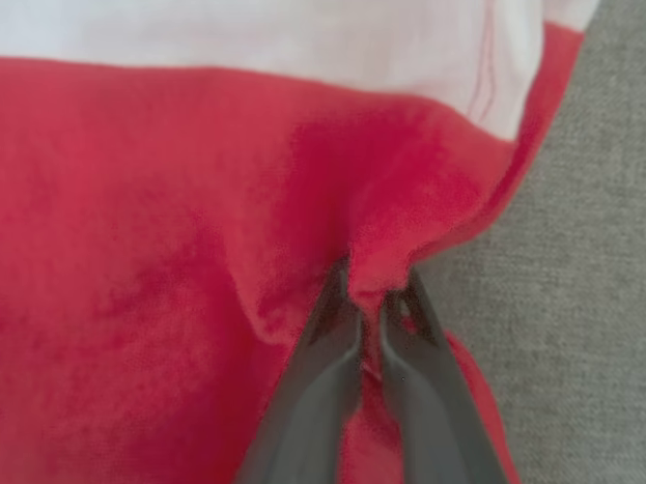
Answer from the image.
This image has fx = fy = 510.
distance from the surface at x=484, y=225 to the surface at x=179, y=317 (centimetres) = 6.3
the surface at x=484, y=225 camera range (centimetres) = 9.6
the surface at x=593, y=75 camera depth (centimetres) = 9.2
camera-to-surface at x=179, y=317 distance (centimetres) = 10.4
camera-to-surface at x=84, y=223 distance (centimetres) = 10.4
